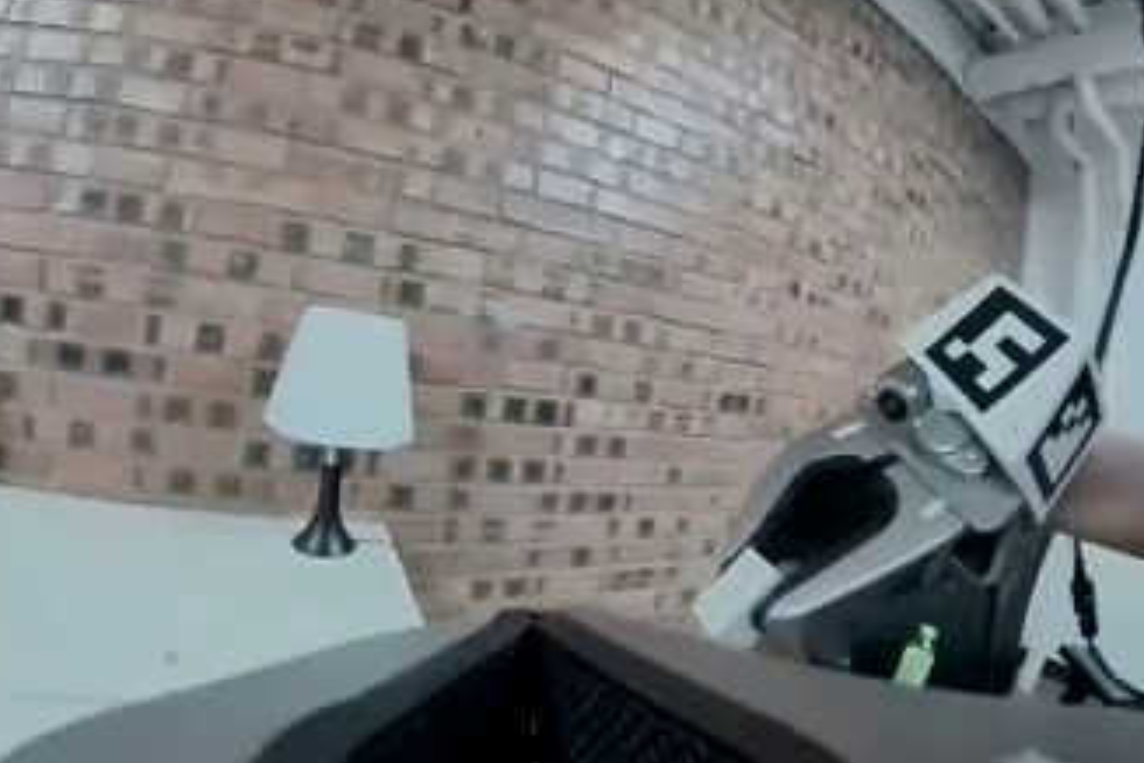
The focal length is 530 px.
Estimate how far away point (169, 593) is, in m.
0.522
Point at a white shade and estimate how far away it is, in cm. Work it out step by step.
Location: (348, 386)
Edge pixels: (339, 309), (339, 446)
Size in pixels = 446 - 309 = 137 px
True size ~ 17.7 cm
Depth = focal length * true size / size in pixels = 530 * 17.7 / 137 = 68.5 cm
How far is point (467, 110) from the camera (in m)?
0.828
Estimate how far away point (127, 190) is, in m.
0.657
